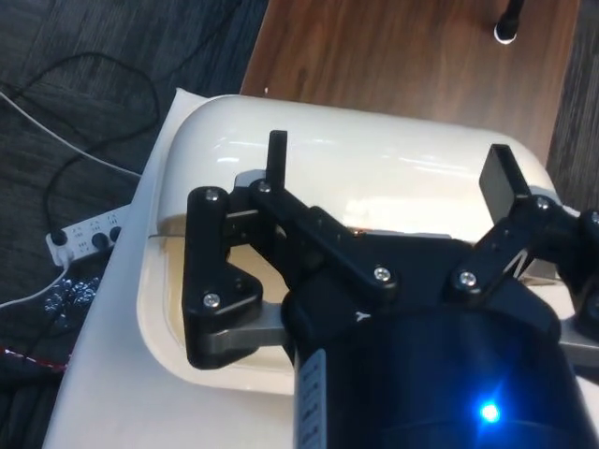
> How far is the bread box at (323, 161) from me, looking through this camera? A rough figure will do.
I'd estimate 0.43 meters.
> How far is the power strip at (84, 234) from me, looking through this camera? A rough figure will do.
I'd estimate 1.41 meters.
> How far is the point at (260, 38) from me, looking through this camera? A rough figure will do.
I'd estimate 0.72 meters.
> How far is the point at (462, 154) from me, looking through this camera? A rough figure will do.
I'd estimate 0.45 meters.
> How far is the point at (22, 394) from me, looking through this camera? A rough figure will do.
I'd estimate 1.33 meters.
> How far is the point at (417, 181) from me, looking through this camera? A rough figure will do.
I'd estimate 0.44 meters.
